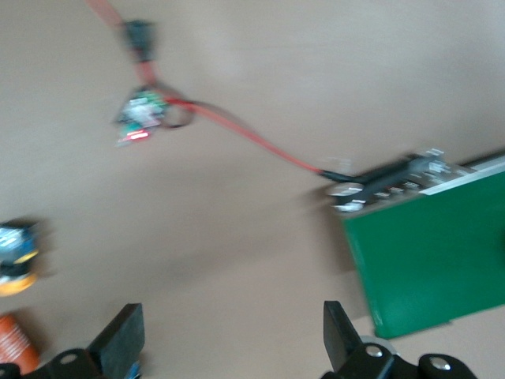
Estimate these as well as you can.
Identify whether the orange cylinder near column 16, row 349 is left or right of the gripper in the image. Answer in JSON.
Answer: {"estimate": "left"}
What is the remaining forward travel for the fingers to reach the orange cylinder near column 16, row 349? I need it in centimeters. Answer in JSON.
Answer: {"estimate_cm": 20.0}
